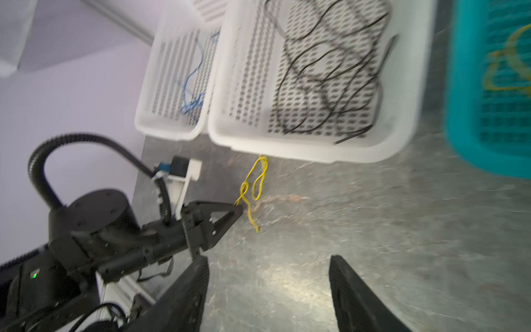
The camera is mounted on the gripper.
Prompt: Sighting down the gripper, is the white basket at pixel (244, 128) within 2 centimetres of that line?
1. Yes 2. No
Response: 2. No

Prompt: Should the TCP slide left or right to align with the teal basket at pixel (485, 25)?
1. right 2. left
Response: 1. right

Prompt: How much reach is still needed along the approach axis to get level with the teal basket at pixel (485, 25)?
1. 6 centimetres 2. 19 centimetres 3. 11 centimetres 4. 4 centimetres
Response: 3. 11 centimetres

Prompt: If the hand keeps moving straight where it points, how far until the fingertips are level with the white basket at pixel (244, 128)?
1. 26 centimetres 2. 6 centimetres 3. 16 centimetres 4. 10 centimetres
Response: 1. 26 centimetres

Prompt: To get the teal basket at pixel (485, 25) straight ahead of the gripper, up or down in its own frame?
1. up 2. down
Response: 1. up

